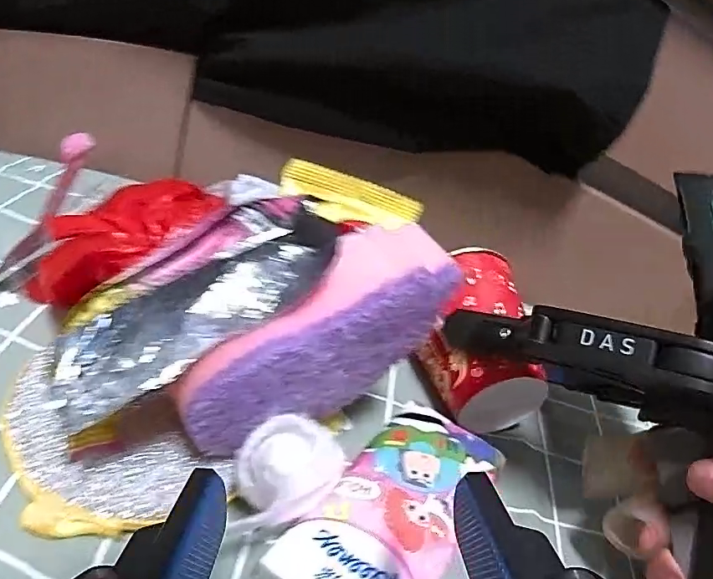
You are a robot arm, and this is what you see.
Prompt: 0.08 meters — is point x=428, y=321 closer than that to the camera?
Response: no

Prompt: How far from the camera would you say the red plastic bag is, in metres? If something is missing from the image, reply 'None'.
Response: 0.199

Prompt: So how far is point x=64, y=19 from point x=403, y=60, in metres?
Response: 0.269

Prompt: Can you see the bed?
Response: no

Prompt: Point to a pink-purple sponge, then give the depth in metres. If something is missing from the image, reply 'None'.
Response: x=320, y=333, 0.153 meters

